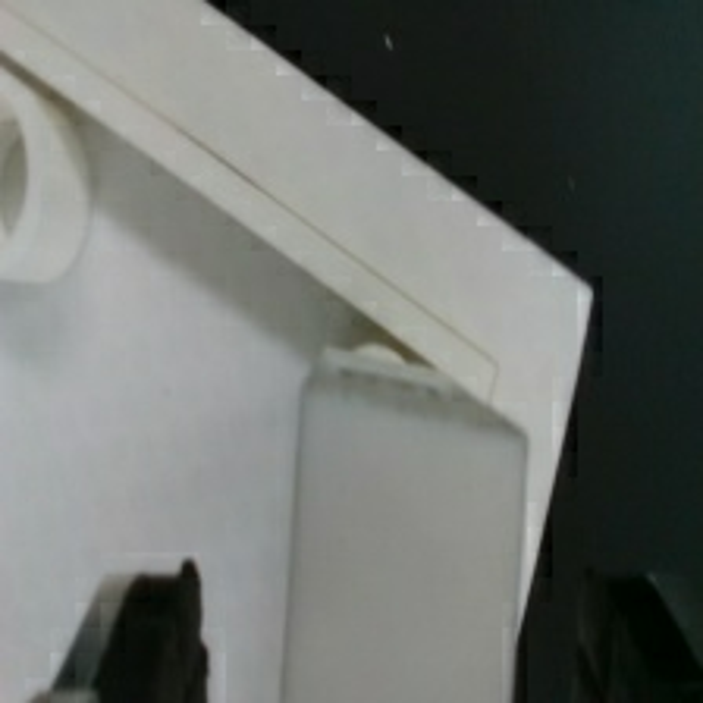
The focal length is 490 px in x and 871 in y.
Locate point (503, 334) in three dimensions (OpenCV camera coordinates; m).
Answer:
(0.040, -0.002, 0.135)

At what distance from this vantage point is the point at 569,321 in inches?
5.31

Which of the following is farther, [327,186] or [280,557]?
[280,557]

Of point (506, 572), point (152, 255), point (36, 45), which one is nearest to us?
point (506, 572)

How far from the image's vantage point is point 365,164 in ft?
0.437

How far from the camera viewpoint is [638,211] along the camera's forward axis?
0.163 metres

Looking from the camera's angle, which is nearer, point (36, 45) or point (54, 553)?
point (36, 45)

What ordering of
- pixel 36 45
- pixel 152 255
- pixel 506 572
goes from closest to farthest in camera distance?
pixel 506 572, pixel 36 45, pixel 152 255

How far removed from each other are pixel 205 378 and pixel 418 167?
0.078m

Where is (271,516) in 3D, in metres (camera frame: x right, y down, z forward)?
(-0.028, 0.031, 0.161)

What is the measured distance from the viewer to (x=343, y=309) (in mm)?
160

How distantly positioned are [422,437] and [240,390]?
103 millimetres

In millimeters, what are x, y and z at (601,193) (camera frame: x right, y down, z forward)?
(80, -28, 163)

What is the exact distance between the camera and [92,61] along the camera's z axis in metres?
0.133

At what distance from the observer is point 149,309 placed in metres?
0.160

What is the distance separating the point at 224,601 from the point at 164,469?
3.1 centimetres

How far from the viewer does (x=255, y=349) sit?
0.160m

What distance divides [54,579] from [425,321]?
5.03 inches

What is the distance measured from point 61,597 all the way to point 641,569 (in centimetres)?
19.0

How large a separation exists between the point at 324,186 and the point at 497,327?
5.1 centimetres

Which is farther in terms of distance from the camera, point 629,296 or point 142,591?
point 629,296

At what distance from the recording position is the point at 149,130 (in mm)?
132

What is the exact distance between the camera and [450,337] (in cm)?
13.4
